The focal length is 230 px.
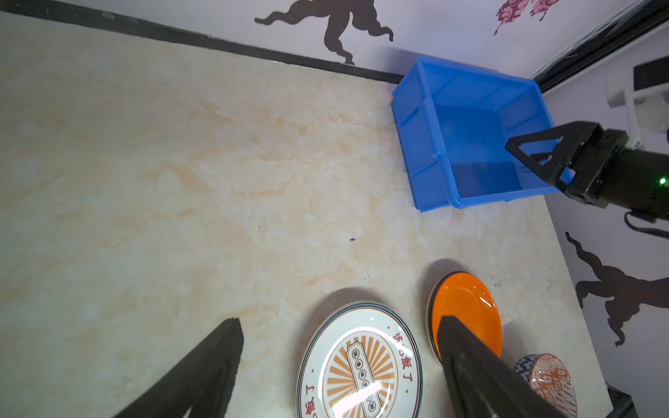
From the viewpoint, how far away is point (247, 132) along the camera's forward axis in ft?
1.130

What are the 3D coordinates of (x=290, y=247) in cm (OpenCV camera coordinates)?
(-6.6, 6.1, 32.9)

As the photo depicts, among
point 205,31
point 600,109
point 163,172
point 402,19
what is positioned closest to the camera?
point 163,172

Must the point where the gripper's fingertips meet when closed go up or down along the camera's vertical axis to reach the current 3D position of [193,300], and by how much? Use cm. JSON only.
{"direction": "down", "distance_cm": 5.7}

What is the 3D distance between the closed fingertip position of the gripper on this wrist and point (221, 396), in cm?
4.4

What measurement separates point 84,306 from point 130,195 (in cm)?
11.2

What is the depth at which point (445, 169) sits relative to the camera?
14.01 inches

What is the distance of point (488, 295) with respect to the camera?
16.27 inches

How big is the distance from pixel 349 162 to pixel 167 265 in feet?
0.933

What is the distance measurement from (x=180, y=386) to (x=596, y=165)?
37.3 cm

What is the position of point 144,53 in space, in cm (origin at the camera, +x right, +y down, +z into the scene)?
(-26.0, -18.5, 31.4)

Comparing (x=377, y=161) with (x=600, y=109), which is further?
(x=600, y=109)

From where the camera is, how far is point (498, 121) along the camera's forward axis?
0.600 meters

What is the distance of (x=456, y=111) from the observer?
1.782 ft

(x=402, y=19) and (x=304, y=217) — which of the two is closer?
(x=304, y=217)

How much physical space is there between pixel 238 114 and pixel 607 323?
36.16 inches

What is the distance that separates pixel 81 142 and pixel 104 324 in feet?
0.621

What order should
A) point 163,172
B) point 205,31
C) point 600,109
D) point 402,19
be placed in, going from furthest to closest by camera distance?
point 600,109
point 402,19
point 205,31
point 163,172

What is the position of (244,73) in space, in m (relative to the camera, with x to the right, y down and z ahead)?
(-0.145, -0.184, 0.364)

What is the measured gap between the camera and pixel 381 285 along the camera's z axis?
0.370 meters

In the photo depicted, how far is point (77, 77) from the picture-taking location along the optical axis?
0.279m

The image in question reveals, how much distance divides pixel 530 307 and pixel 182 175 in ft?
2.207

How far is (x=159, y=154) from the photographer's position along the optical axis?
0.962 ft

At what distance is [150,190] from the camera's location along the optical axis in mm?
280

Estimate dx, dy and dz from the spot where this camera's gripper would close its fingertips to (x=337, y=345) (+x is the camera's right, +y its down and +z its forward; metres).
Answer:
(0.000, 0.134, 0.225)

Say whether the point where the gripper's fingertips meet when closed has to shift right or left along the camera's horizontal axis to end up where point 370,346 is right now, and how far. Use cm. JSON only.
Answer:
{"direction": "right", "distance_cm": 4.8}
